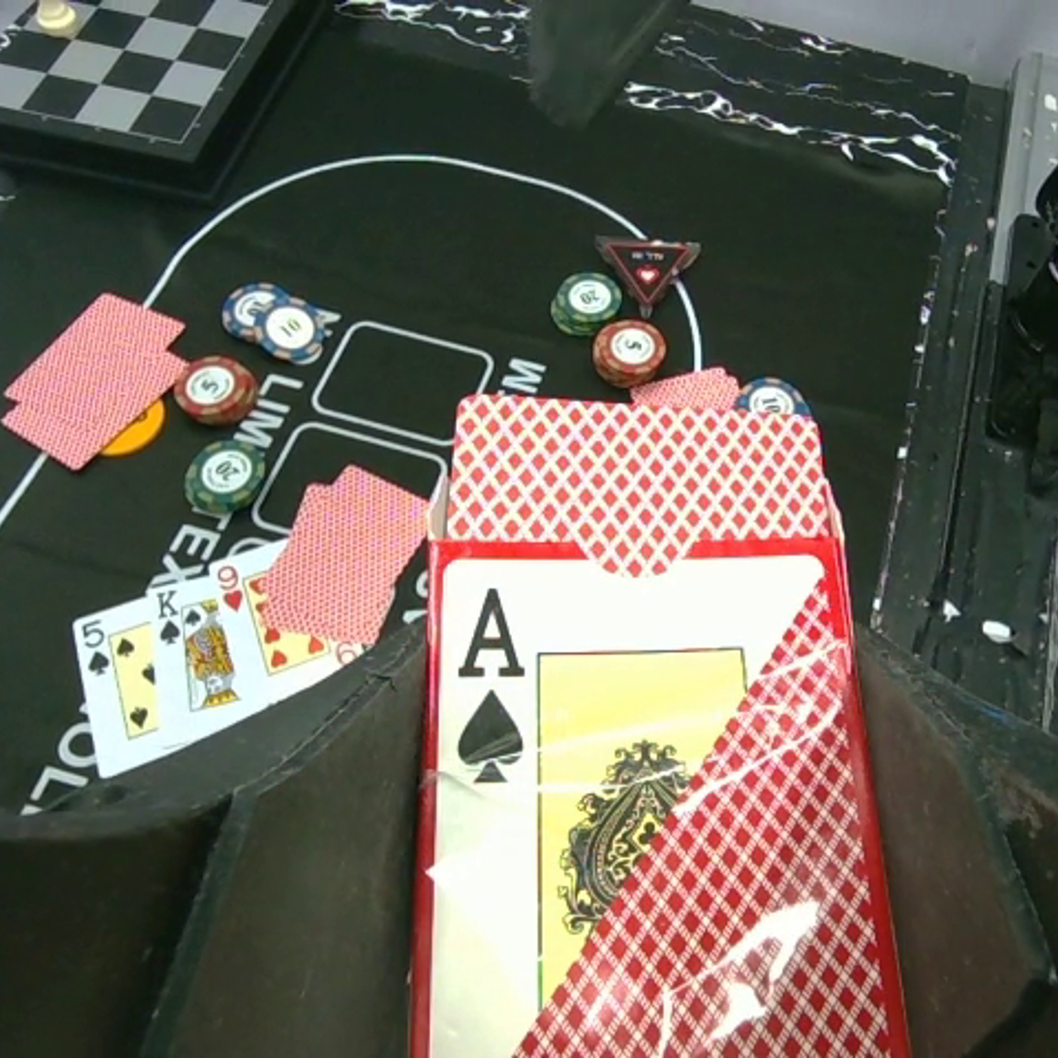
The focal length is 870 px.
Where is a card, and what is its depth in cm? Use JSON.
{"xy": [115, 651], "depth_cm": 44.1}
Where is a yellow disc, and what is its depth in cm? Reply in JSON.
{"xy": [144, 428], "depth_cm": 49.4}
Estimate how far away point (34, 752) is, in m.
0.42
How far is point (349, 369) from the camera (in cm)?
52.7
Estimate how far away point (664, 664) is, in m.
0.13
